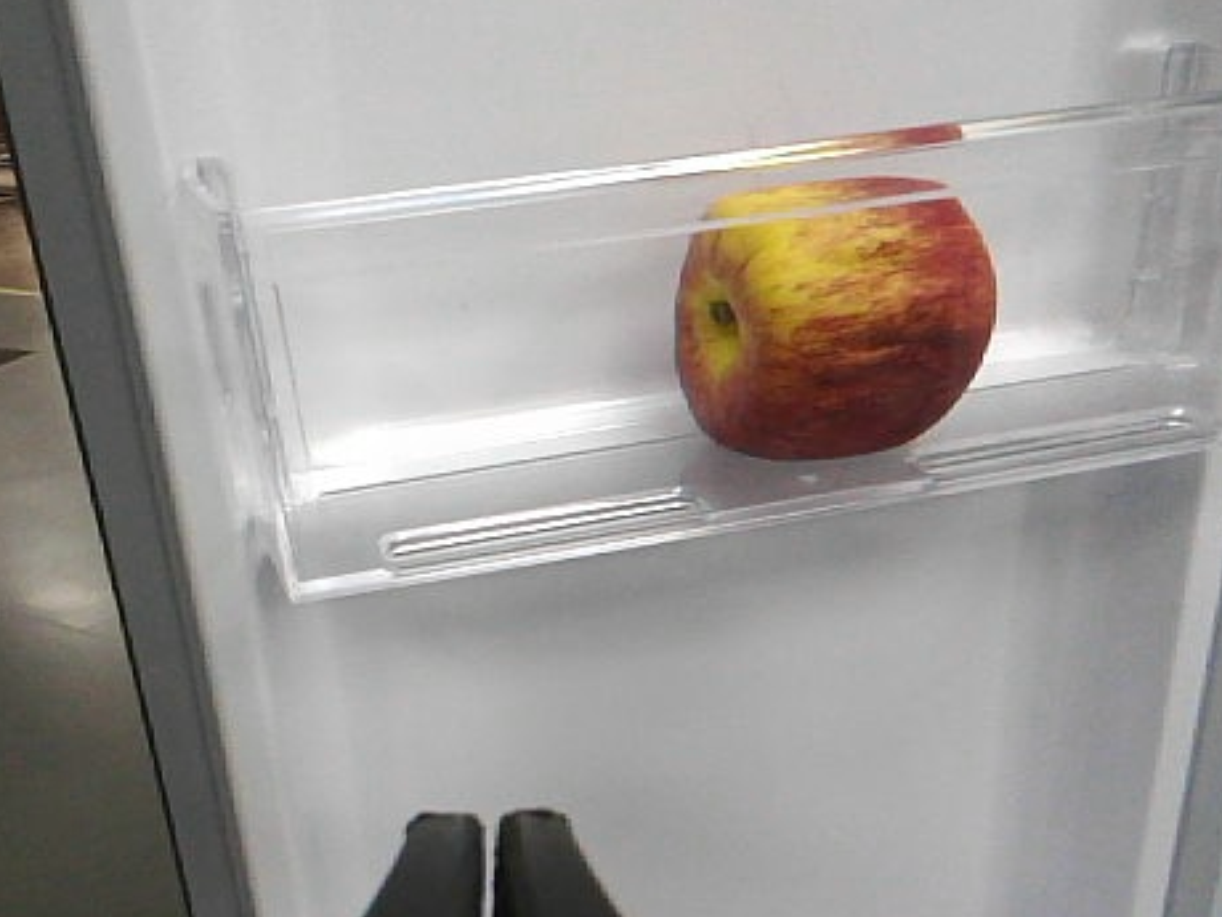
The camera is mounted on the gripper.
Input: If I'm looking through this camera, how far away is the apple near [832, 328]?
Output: The apple near [832, 328] sits about 320 mm away.
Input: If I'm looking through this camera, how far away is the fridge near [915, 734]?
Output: The fridge near [915, 734] sits about 467 mm away.
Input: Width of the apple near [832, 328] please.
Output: Best guess: 81 mm.
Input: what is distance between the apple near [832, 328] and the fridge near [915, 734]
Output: I'd say 199 mm.
